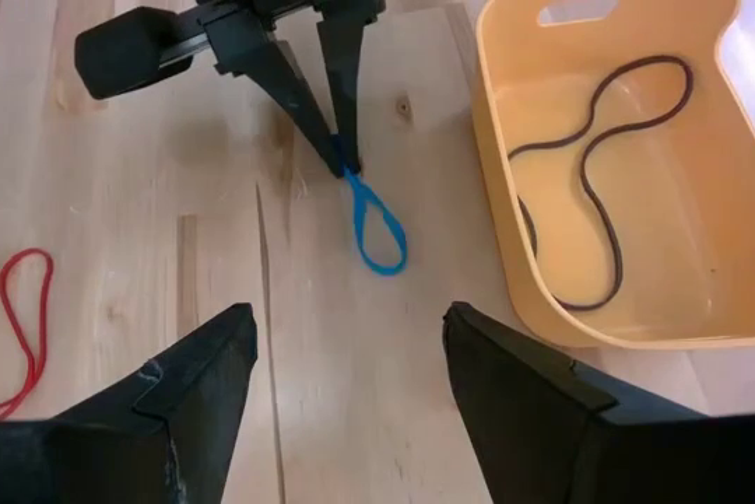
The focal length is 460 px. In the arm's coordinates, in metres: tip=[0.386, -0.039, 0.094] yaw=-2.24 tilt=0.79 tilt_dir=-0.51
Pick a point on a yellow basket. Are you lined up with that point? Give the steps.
Yellow basket: at (674, 172)
Where the gripper would land if lowered vertically: (372, 381)
Gap right in the picture ≈ 0.141 m
Gap up in the picture ≈ 0.088 m
Picture right, in the arm's axes = (cos(yaw), sin(yaw)) = (cos(-2.24), sin(-2.24)) = (-0.620, -0.784)
Picture up, in the arm's axes = (-sin(yaw), cos(yaw)) = (0.784, -0.620)
Move = gap right × picture right + gap up × picture up = 0.141 × (-0.620, -0.784) + 0.088 × (0.784, -0.620) = (-0.018, -0.165) m
Target = tip + move = (0.386, -0.039) + (-0.018, -0.165) = (0.368, -0.204) m
Length of the move = √((-0.018)² + (-0.165)²) = 0.166 m
Lined up (within 0.02 m)? 0.166 ≥ 0.02, so no
